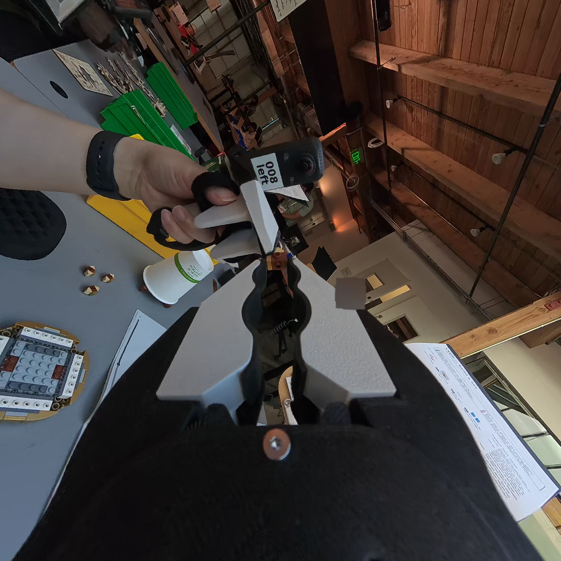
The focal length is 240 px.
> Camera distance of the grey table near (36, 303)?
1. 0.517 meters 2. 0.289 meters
2
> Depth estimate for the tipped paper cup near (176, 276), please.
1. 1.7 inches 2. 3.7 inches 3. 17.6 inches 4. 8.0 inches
3
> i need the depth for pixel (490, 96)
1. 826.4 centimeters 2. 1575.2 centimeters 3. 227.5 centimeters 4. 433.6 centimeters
3
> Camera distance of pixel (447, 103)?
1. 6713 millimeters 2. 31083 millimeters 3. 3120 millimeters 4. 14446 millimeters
3
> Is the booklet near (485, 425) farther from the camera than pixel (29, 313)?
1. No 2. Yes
2
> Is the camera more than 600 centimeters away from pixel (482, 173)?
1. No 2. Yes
1
